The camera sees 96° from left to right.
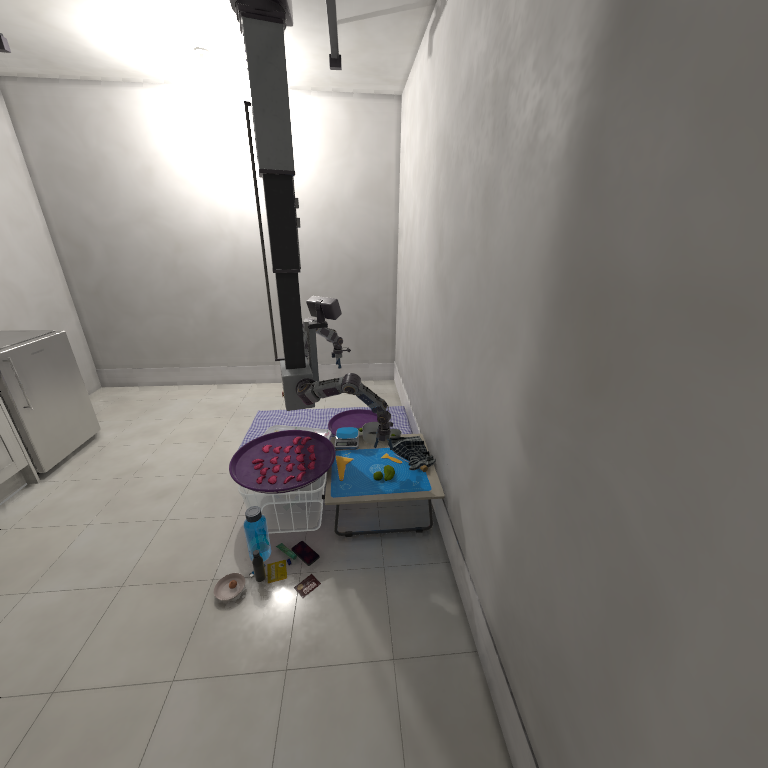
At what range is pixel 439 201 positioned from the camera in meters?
1.76

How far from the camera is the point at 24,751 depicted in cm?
107.0

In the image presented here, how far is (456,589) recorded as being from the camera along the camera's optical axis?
1.58 meters

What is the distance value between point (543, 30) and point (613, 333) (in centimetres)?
75.6

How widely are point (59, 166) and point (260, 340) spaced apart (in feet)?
6.76

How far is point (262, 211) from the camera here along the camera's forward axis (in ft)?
10.14

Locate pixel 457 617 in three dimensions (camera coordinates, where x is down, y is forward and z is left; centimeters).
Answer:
(98.8, 146.0, -31.1)

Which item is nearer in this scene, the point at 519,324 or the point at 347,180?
the point at 519,324

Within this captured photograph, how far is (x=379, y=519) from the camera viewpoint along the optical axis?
195.9 centimetres

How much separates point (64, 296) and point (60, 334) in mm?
1127

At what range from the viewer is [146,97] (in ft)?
8.89

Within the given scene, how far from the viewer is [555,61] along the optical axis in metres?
0.76

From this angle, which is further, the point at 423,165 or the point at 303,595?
the point at 423,165

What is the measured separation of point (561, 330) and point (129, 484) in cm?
260.0

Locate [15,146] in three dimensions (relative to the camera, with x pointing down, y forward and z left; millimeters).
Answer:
(-1873, 2721, 2907)

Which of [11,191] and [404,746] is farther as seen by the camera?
[11,191]

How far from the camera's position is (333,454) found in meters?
1.95

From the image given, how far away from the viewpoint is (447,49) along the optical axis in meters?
1.55

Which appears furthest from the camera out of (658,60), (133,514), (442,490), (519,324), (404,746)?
(133,514)

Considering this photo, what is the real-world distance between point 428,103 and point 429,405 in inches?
67.53

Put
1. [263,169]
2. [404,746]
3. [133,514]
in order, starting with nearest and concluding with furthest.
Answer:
1. [404,746]
2. [263,169]
3. [133,514]

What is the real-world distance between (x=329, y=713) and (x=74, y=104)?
4.25 meters

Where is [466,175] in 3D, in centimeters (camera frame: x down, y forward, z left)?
(-81.3, 134.6, -32.2)
